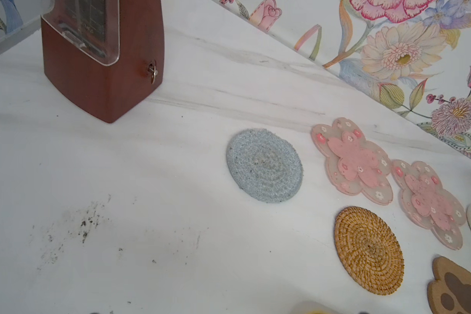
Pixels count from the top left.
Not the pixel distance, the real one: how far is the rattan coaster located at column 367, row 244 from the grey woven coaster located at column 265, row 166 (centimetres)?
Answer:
16 cm
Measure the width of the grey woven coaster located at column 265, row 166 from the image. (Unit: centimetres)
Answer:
11 cm
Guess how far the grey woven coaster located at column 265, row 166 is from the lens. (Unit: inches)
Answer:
13 in
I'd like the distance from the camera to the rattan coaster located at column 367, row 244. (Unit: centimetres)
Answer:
33 cm
